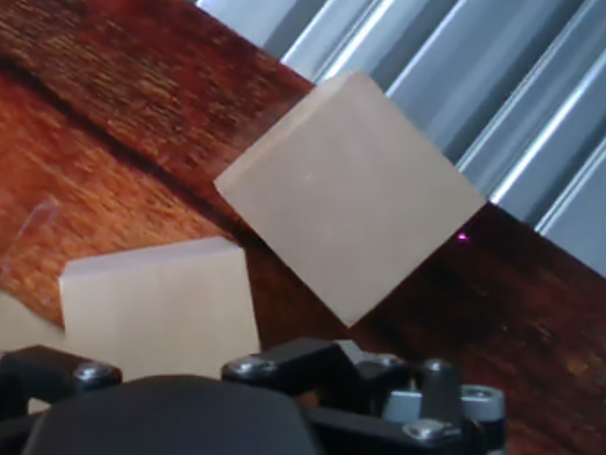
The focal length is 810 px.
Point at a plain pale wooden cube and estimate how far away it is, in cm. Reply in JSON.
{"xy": [350, 194], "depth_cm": 25.3}
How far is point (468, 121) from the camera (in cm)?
31.7
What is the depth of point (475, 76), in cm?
31.7
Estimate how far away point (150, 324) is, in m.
0.252
